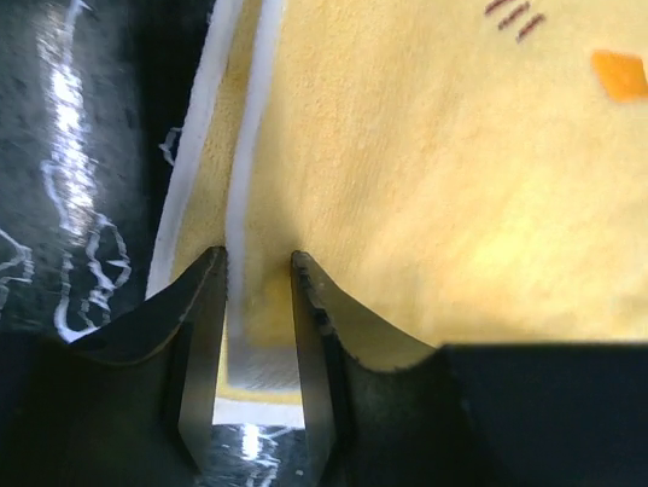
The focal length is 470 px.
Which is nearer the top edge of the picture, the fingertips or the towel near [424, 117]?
the towel near [424, 117]
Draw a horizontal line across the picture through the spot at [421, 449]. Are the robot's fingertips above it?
yes
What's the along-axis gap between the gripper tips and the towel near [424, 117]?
27 mm
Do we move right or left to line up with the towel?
right
